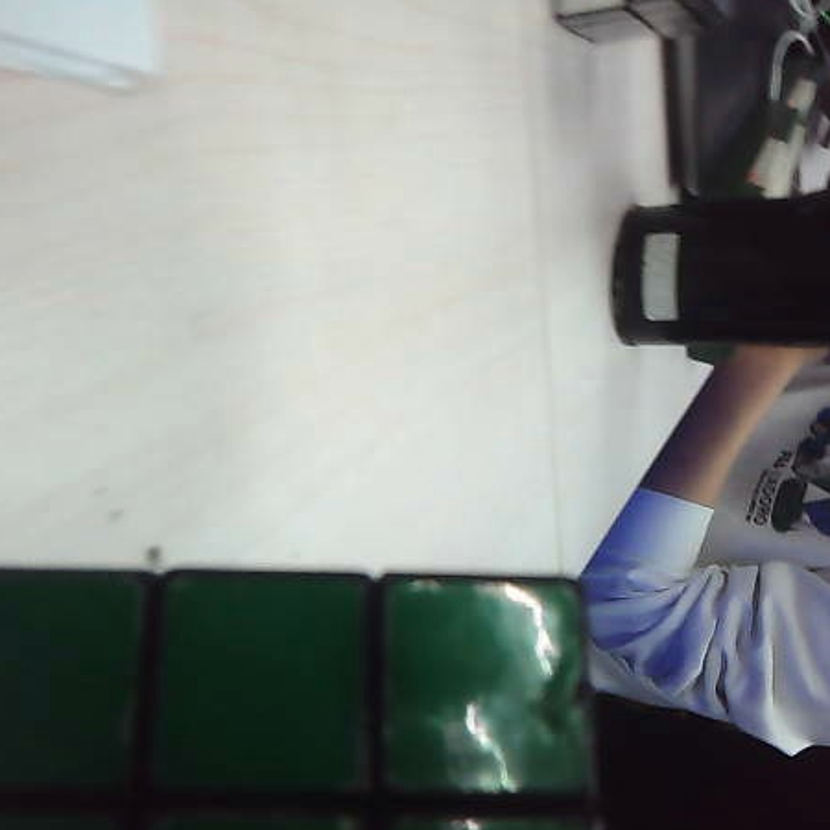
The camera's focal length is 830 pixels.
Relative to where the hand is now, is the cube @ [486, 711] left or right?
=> right
